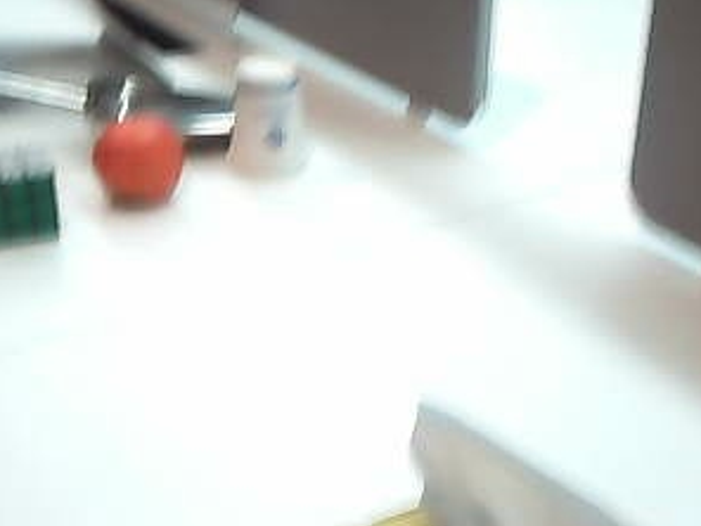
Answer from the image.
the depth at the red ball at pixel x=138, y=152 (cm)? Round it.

88 cm.

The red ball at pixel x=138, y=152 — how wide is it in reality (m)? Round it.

0.07 m.

